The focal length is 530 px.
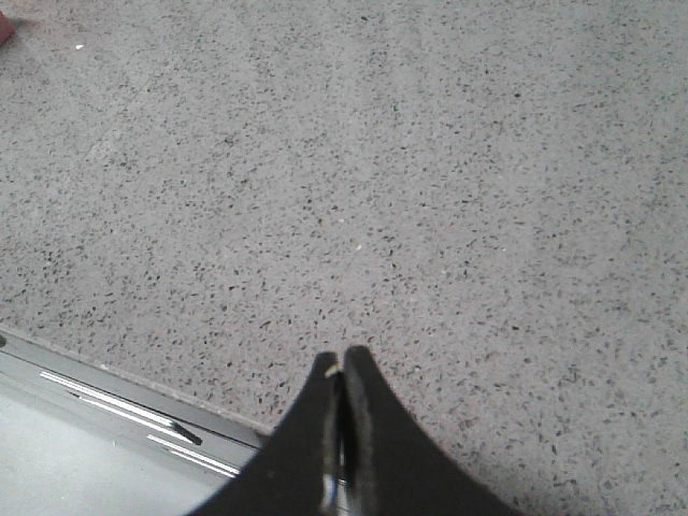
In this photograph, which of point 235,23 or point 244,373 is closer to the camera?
point 244,373

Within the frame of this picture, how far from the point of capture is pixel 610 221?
247mm

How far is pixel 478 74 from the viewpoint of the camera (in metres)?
0.316

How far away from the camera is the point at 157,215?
29.1 cm

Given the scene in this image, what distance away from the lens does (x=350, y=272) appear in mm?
252

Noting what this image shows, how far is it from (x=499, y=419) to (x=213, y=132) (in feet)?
0.745

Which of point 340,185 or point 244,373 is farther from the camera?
point 340,185

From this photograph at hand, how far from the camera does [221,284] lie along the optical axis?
259 millimetres

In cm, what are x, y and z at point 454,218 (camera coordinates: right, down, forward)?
(5.6, -1.3, 26.0)

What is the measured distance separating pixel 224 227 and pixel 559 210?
0.168m

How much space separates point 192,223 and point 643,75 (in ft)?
0.853

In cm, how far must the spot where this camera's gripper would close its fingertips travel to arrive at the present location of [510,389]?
11.6

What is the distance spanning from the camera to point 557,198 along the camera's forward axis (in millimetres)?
258

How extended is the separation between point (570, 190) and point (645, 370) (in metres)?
0.092

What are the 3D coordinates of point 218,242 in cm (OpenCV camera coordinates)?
(-6.3, -0.2, 27.4)

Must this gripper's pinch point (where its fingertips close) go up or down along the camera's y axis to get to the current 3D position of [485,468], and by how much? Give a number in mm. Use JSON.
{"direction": "down", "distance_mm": 50}

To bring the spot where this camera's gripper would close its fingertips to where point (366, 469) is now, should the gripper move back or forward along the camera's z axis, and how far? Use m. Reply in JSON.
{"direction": "back", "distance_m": 0.046}

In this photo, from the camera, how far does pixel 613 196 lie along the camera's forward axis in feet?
0.834

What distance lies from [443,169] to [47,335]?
214 millimetres

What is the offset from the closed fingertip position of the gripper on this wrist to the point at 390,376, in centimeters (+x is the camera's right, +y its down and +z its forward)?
(1.8, 2.3, 10.4)

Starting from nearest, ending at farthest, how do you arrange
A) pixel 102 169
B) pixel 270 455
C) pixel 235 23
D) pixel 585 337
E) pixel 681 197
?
1. pixel 270 455
2. pixel 585 337
3. pixel 681 197
4. pixel 102 169
5. pixel 235 23

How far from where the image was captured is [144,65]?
37.3 centimetres

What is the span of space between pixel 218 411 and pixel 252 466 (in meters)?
0.160

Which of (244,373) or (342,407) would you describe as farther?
(244,373)

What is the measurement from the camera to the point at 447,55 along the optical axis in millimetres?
331

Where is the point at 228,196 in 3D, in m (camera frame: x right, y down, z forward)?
(-0.062, -0.027, 0.292)

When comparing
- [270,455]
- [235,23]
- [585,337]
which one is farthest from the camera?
[235,23]
